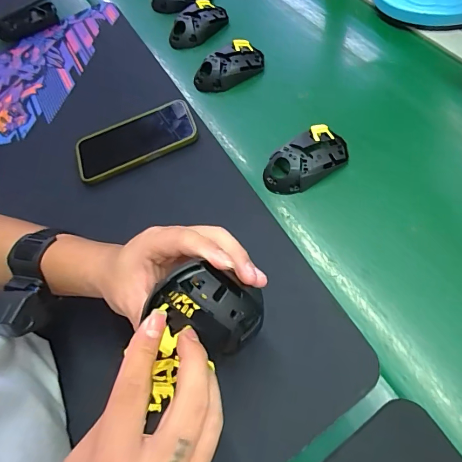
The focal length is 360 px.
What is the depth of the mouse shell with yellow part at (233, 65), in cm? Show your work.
Edge pixels: (194, 86), (259, 50)
Real size ≈ 11.8 cm
Size in the image = sqrt((259 - 194)^2 + (86 - 50)^2) = 74 px
Distance from the camera = focal length * real size / size in the image = 360 * 11.8 / 74 = 57.4 cm
